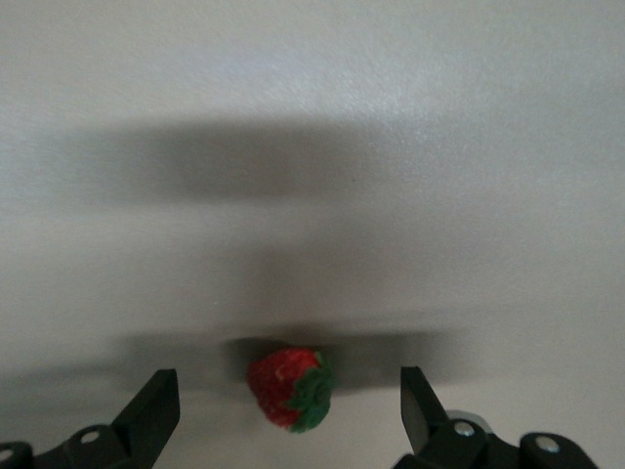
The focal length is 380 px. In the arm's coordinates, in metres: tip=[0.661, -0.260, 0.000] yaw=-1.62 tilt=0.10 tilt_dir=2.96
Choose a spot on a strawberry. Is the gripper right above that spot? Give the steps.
Strawberry: pixel (291, 381)
Spot straight below the gripper: (290, 373)
Error right in the picture ≈ 0.003 m
Error up in the picture ≈ 0.006 m (measured parallel to the ground, though from here the point appears below the landing spot)
Picture right, in the arm's axes = (cos(yaw), sin(yaw)) = (cos(-1.62), sin(-1.62)) = (-0.049, -0.999)
Picture up, in the arm's axes = (-sin(yaw), cos(yaw)) = (0.999, -0.049)
Move = error right · picture right + error up · picture up = 0.003 · (-0.049, -0.999) + 0.006 · (0.999, -0.049) = (0.006, -0.003) m
Goal = tip + move = (0.661, -0.260) + (0.006, -0.003) = (0.667, -0.263) m
Distance to move = √(0.006² + (-0.003)²) = 0.007 m
Lined up (within 0.02 m)? 0.007 < 0.02, so yes
